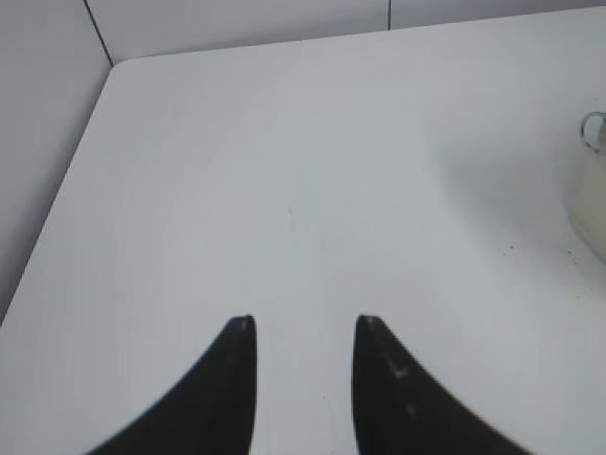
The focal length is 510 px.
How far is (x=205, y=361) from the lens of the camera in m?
0.095

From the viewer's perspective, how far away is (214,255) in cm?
45.2

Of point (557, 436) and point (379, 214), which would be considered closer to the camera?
point (557, 436)

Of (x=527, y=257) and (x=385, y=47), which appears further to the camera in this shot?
(x=385, y=47)

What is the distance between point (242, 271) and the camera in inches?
17.25

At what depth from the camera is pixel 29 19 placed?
1.733 feet

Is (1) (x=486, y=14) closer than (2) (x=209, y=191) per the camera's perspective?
No

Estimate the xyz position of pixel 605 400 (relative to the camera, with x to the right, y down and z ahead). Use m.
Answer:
(0.195, 0.111, 0.342)

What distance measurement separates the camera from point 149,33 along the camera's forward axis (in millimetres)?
682

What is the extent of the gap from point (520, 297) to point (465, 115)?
0.224m

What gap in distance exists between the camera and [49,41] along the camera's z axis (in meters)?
0.564

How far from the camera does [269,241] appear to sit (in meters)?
0.456

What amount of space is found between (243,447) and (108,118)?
1.898 ft

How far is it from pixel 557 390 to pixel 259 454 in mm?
200

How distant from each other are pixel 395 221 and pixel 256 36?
380 millimetres

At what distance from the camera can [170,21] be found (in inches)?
26.46

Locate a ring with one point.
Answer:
(600, 131)

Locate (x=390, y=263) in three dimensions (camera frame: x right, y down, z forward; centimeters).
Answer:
(7.2, 2.9, 42.9)
